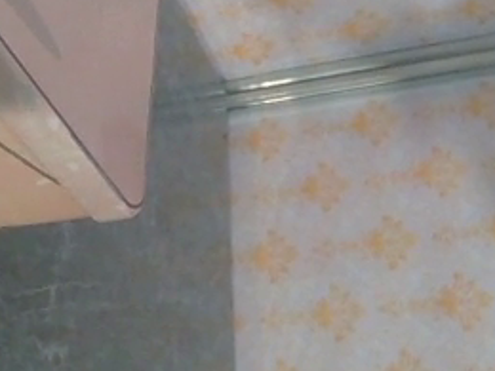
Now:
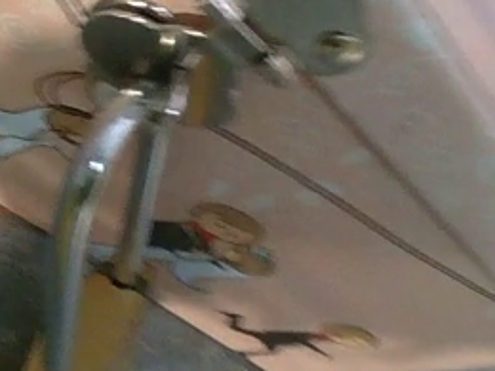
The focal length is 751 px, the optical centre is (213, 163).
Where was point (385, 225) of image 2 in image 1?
out of view
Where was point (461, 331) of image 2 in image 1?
[26, 193]
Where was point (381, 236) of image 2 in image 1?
out of view
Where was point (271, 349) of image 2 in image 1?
out of view
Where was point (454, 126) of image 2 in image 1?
[2, 74]
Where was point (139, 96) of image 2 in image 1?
out of view
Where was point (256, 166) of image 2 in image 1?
out of view
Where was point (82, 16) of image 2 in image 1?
out of view
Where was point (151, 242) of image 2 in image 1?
out of view
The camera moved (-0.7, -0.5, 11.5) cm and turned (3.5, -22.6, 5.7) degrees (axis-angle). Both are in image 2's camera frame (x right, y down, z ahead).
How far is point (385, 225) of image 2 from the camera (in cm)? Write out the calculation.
In image 1: out of view, so can't triangulate
Depth ≈ 11.6 cm
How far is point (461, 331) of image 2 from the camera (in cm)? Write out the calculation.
In image 1: (26, 193)
Lens distortion: small
Corrected for the turn = (26, 193) rotated by (-3.5, 22.6, -5.7) degrees = (332, 242)
Parallax in x = 332 - 461 = -129 px
Pixels from centre = 332 - 213 = 119 px
Depth = (focal length × move right - pixels from centre × move ahead) / parallax = (751 × (-0.7) - 119 × 11.5) / (-129) = (-525.7 - 1368.5) / (-129) = -1894.2 / (-129) = 14.7 cm
